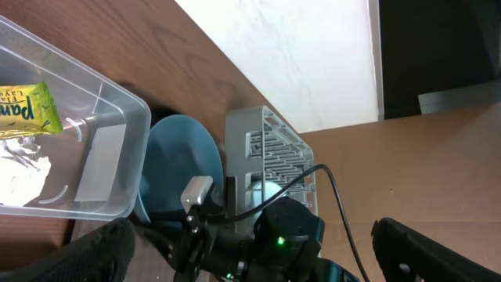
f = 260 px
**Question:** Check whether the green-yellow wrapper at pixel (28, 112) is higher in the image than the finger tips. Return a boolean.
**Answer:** True

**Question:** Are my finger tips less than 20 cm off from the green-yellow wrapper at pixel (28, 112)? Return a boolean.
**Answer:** False

